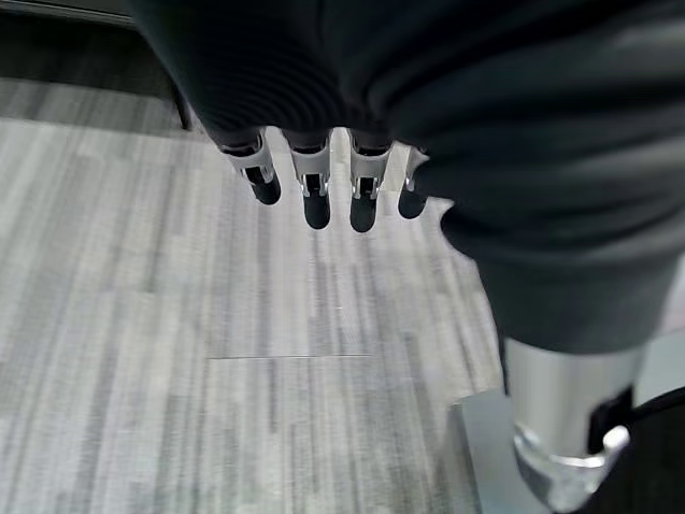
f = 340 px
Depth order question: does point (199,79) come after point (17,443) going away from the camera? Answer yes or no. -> No.
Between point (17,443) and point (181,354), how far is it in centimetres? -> About 23.0 centimeters apart.
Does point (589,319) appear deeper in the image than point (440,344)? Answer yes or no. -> No.
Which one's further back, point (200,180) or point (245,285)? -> The farther one is point (200,180).
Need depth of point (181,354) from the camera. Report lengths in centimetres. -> Its depth is about 55.2 centimeters.
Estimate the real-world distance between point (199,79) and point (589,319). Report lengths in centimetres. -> It's about 8.7 centimeters.
